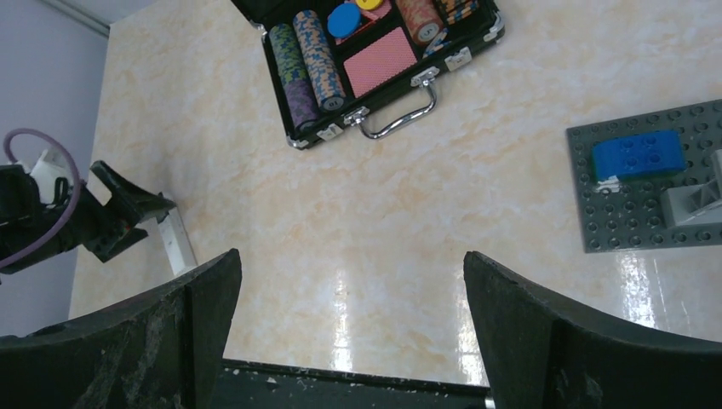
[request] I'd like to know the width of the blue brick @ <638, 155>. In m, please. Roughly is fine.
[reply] 0.03 meters
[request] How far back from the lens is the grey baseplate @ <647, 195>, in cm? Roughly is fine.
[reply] 33 centimeters
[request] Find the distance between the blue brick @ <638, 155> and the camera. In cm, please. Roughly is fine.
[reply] 31 centimeters
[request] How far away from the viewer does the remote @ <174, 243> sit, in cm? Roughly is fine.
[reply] 60 centimeters
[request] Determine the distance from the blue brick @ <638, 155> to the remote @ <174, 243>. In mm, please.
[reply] 624 millimeters
